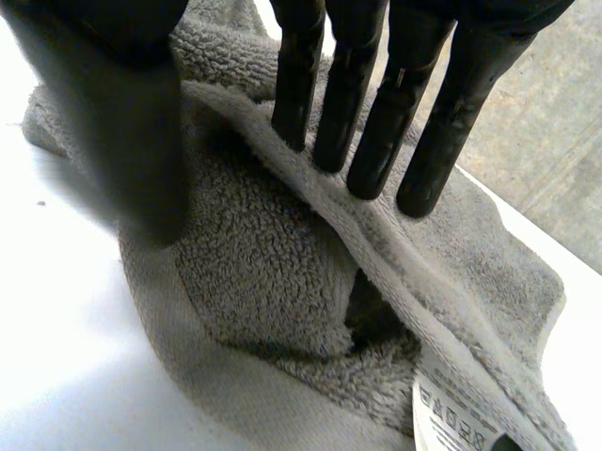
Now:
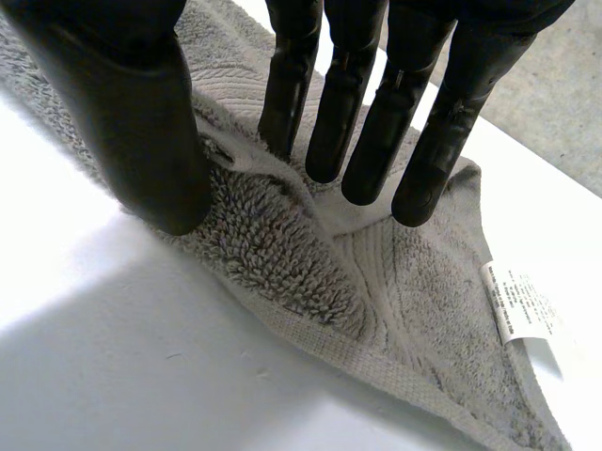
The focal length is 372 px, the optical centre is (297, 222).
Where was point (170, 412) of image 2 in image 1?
out of view
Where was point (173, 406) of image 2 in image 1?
out of view
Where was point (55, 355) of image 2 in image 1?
out of view
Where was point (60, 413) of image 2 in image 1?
out of view
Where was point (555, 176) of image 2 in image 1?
out of view
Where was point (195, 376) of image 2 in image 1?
out of view
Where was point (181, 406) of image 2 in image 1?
out of view
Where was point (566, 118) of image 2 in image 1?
out of view
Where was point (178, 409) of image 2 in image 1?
out of view
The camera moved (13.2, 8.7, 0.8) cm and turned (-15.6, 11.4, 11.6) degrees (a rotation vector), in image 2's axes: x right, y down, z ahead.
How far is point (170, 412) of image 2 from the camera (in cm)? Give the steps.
Same point in image 1: out of view, so can't triangulate
Estimated depth ≈ 8.5 cm
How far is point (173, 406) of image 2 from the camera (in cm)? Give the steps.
Same point in image 1: out of view, so can't triangulate
Estimated depth ≈ 8.6 cm
